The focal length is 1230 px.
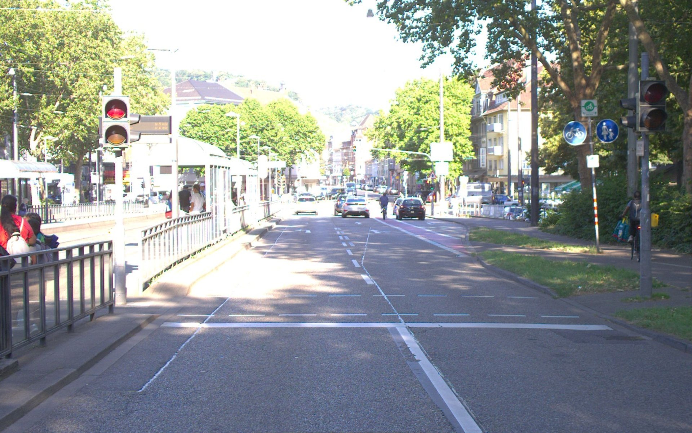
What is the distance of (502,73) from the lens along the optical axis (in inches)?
2080

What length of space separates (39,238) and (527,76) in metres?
39.4

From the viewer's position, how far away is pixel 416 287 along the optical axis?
2193 centimetres

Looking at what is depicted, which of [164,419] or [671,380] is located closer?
[164,419]

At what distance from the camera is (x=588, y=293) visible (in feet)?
65.8

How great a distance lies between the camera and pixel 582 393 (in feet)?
33.7

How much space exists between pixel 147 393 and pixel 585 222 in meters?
35.6

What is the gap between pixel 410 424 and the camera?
344 inches

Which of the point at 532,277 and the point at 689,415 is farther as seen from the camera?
the point at 532,277

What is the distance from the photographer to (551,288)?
21499mm

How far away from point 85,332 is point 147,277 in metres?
8.07

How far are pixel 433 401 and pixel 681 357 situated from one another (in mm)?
4178

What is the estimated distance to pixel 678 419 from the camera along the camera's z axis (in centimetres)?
907

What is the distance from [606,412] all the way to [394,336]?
5190 millimetres

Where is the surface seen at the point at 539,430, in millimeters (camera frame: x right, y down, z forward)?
(1350, 1496, 8518)

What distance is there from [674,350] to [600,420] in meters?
4.78

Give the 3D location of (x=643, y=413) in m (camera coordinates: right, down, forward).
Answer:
(2.25, 1.50, 9.26)

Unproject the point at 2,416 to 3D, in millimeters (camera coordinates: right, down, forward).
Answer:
(-2406, 1428, 8710)

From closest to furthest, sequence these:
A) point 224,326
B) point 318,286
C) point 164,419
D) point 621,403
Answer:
point 164,419 < point 621,403 < point 224,326 < point 318,286

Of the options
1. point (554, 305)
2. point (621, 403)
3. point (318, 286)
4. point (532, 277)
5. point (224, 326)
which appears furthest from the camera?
point (532, 277)

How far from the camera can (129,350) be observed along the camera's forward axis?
42.8 ft

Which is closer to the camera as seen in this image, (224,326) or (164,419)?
(164,419)

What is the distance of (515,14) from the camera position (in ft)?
137
